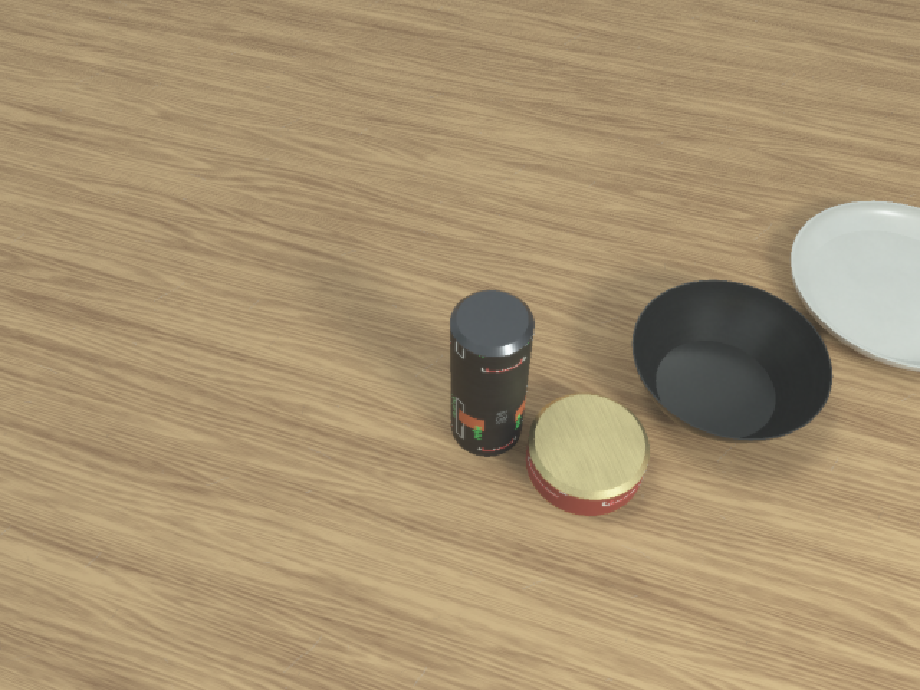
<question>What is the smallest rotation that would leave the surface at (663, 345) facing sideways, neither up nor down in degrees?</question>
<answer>35</answer>
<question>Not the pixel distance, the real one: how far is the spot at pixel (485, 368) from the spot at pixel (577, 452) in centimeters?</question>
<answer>10.6</answer>
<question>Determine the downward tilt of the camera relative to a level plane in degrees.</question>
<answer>54</answer>
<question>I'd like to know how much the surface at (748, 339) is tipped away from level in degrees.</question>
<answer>56</answer>
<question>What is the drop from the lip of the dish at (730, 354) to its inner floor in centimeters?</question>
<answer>4.5</answer>
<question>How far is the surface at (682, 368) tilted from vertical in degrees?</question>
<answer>90</answer>
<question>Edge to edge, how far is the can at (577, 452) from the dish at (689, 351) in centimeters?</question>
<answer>1.7</answer>
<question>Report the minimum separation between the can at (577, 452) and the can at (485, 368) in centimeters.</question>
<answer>0.8</answer>
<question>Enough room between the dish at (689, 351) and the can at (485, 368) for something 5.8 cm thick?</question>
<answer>Yes</answer>
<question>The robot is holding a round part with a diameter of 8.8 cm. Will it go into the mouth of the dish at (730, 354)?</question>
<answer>Yes</answer>
